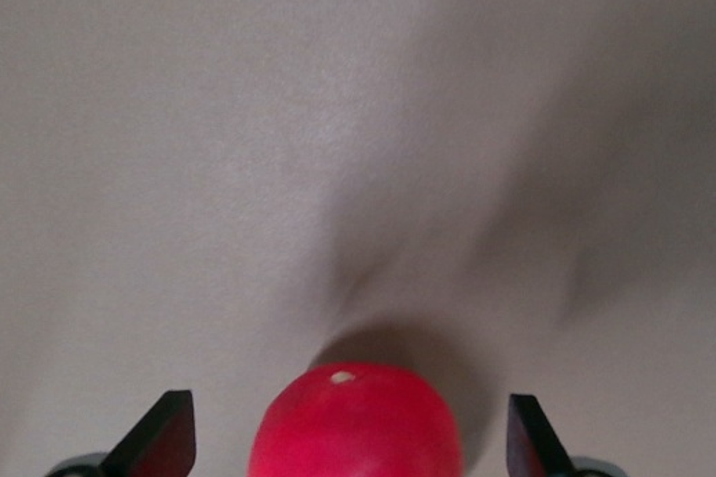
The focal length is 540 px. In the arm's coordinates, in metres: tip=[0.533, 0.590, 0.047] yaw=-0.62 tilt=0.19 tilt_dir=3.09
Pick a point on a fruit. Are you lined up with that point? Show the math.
Fruit: pixel (355, 452)
Spot straight below the gripper: (360, 394)
Error right in the image ≈ 0.002 m
Error up in the image ≈ -0.011 m
Image right, in the arm's axes = (cos(yaw), sin(yaw)) = (cos(-0.62), sin(-0.62)) = (0.814, -0.581)
Image up, in the arm's axes = (-sin(yaw), cos(yaw)) = (0.581, 0.814)
Move = error right · image right + error up · image up = 0.002 · (0.814, -0.581) + (-0.011) · (0.581, 0.814) = (-0.005, -0.010) m
Goal = tip + move = (0.533, 0.590) + (-0.005, -0.010) = (0.528, 0.580) m
Distance to move = √((-0.005)² + (-0.010)²) = 0.011 m
Lined up (within 0.02 m)? 0.011 < 0.02, so yes
